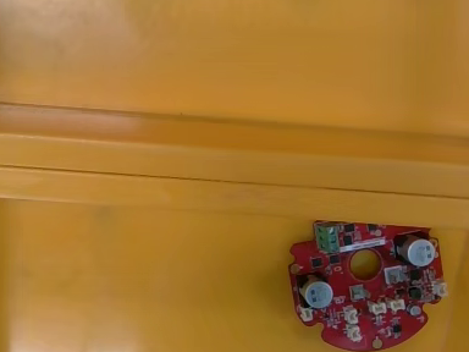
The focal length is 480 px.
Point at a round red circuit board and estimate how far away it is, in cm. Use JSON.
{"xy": [365, 282], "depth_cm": 28.7}
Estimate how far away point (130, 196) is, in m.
0.218
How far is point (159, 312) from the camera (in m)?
0.301
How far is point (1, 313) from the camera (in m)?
0.301
